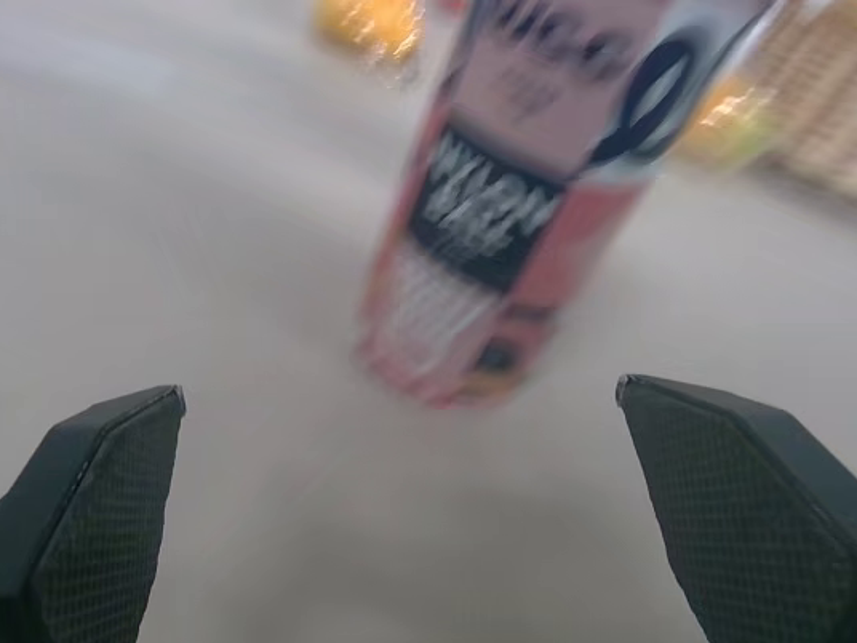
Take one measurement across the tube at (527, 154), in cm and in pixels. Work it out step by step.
Real size ~ 6.2 cm
Edges: (435, 91), (622, 219)
Size in pixels = sqrt((622 - 435)**2 + (219 - 91)**2) = 227 px
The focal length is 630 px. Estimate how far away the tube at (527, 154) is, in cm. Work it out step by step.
Distance = focal length * real size / size in pixels = 630 * 6.2 / 227 = 17.2 cm
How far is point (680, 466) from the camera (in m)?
0.086
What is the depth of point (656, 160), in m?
0.159
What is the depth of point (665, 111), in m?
0.147
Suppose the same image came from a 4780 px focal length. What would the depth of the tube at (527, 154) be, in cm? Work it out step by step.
Distance = focal length * real size / size in pixels = 4780 * 6.2 / 227 = 130.6 cm
